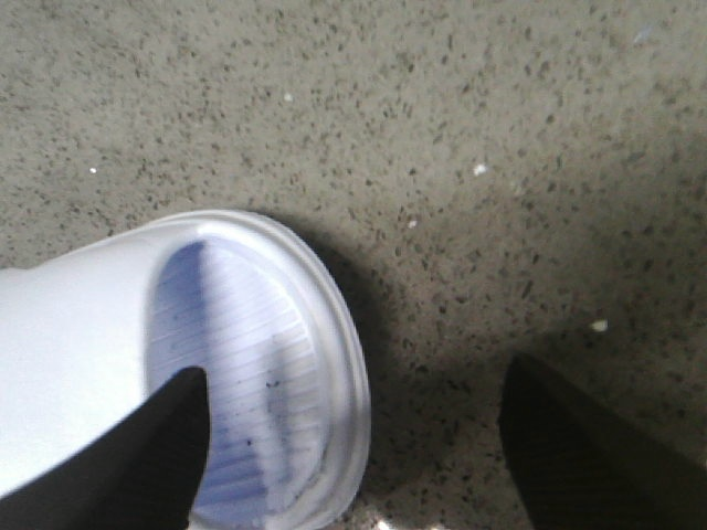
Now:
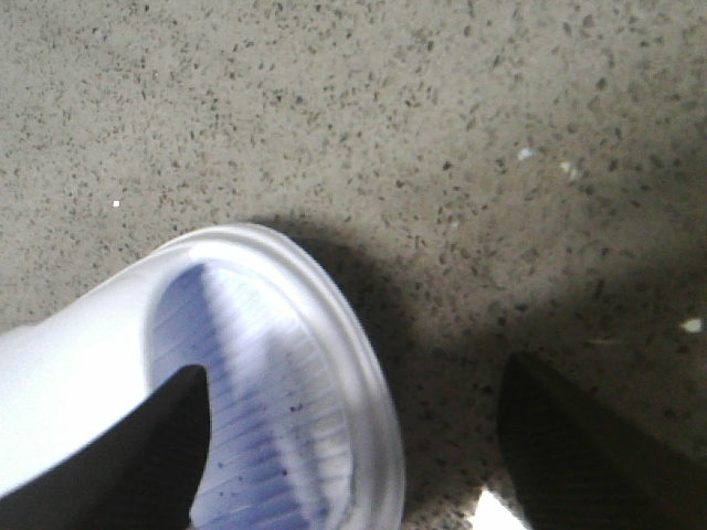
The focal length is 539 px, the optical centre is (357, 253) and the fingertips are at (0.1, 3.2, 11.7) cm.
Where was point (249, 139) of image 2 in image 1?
[234, 127]
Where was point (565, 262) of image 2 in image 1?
[502, 263]
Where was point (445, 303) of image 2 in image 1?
[396, 290]
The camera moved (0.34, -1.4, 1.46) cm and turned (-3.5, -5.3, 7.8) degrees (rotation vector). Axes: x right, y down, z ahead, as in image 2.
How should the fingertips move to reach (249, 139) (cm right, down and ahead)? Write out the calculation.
In image 1: (234, 127)
Lens distortion: small
Without the rotation = (234, 127) rotated by (3.5, 5.3, -7.8) degrees = (266, 109)
Disparity in y = 109 - 139 = -30 px
Pixels from centre = 109 - 253 = -144 px
Depth = (focal length * move down - pixels from centre * move ahead) / disparity = (539 * (-1.4) - (-144) * 1.46) / (-30) = (-754.6 - (-210.24)) / (-30) = -544.36 / (-30) = 18.1 cm
Right of the camera = (x - centre x) * depth / focal length = (249 - 357) * 18.1 / 539 = -3.6 cm
Down from the camera = (y - centre y) * depth / focal length = (139 - 253) * 18.1 / 539 = -3.8 cm
From the fingertips = (right, down, depth) - fingertips = (-3.6, -3.8, 18.1) - (0.1, 3.2, 11.7) = (-3.7, -7.0, 6.4) cm
If I closed now, would that point be between the fingertips? no
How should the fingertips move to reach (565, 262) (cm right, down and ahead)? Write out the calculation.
In image 1: (502, 263)
Lens distortion: small
Without the rotation = (502, 263) rotated by (3.5, 5.3, -7.8) degrees = (555, 206)
Disparity in y = 206 - 262 = -56 px
Pixels from centre = 206 - 253 = -47 px
Depth = (focal length * move down - pixels from centre * move ahead) / disparity = (539 * (-1.4) - (-47) * 1.46) / (-56) = (-754.6 - (-68.62)) / (-56) = -685.98 / (-56) = 12.2 cm
Right of the camera = (x - centre x) * depth / focal length = (565 - 357) * 12.2 / 539 = 4.7 cm
Down from the camera = (y - centre y) * depth / focal length = (262 - 253) * 12.2 / 539 = 0.2 cm
From the fingertips = (right, down, depth) - fingertips = (4.7, 0.2, 12.2) - (0.1, 3.2, 11.7) = (4.6, -3.0, 0.5) cm
If I closed now, would that point be between the fingertips? no
